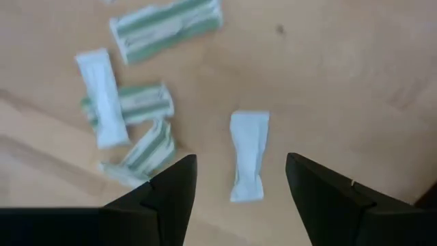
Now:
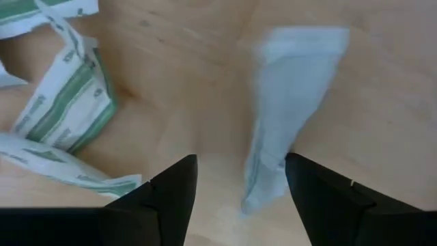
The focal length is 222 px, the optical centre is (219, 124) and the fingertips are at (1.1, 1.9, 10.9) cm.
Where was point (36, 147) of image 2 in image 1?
[132, 173]
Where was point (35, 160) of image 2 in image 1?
[131, 180]
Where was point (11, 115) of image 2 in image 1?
[120, 157]
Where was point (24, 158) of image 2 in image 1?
[125, 179]
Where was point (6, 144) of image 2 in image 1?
[117, 172]
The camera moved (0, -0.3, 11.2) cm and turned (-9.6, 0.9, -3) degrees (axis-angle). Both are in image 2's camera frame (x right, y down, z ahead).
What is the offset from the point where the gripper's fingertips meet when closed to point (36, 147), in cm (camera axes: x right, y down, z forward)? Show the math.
In image 1: (132, 173)
Lens distortion: small
Without the rotation = (132, 173) rotated by (9.6, -0.9, 3) degrees = (128, 131)
Shift in x = 128 - 36 = 92 px
Pixels from centre = 128 - 219 = -91 px
Depth = (focal length × move right - pixels from centre × move ahead) / shift = (222 × 0 - (-91) × 11.2) / 92 = (0 - (-1019.2)) / 92 = 1019.2 / 92 = 11.1 cm
Right of the camera ≈ -9.3 cm
Down from the camera ≈ 1.2 cm
Offset = (right, down, depth) - fingertips = (-9.3, 1.2, 11.1) - (1.1, 1.9, 10.9) = (-10.4, -0.7, 0.2) cm
Between the fingers? no
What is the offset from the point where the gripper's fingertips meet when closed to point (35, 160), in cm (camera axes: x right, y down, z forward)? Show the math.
In image 1: (131, 180)
Lens distortion: small
Without the rotation = (131, 180) rotated by (9.6, -0.9, 3) degrees = (127, 137)
Shift in x = 127 - 35 = 92 px
Pixels from centre = 127 - 219 = -92 px
Depth = (focal length × move right - pixels from centre × move ahead) / shift = (222 × 0 - (-92) × 11.2) / 92 = (0 - (-1030.4)) / 92 = 1030.4 / 92 = 11.2 cm
Right of the camera = (x - centre x) × depth / focal length = (35 - 219) × 11.2 / 222 = -9.3 cm
Down from the camera = (y - centre y) × depth / focal length = (160 - 124) × 11.2 / 222 = 1.8 cm
Offset = (right, down, depth) - fingertips = (-9.3, 1.8, 11.2) - (1.1, 1.9, 10.9) = (-10.4, -0.1, 0.3) cm
Between the fingers? no
